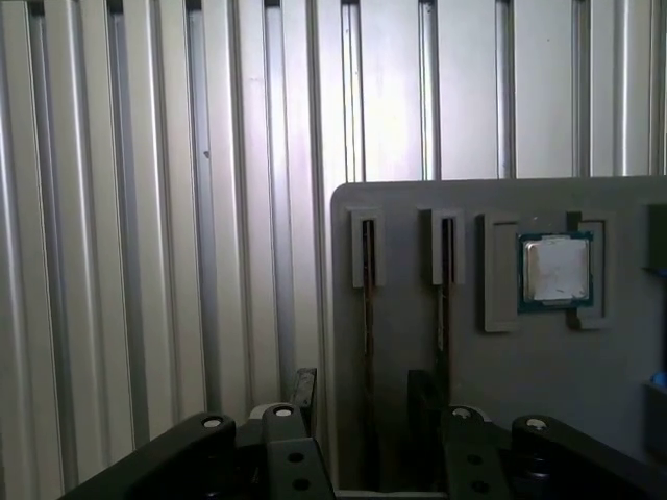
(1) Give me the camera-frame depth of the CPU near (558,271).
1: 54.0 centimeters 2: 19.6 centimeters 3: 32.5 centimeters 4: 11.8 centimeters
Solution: 2: 19.6 centimeters
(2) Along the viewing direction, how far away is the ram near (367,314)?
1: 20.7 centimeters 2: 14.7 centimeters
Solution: 1: 20.7 centimeters
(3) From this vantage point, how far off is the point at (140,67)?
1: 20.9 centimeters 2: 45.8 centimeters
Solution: 1: 20.9 centimeters
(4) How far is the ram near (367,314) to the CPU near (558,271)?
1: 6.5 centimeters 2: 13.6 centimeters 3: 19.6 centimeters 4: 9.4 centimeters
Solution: 4: 9.4 centimeters
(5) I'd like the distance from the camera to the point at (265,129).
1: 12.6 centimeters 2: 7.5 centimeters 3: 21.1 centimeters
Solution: 3: 21.1 centimeters
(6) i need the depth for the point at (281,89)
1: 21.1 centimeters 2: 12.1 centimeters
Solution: 1: 21.1 centimeters
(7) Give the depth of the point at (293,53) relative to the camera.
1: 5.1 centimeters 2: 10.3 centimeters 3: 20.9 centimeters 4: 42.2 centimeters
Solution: 3: 20.9 centimeters
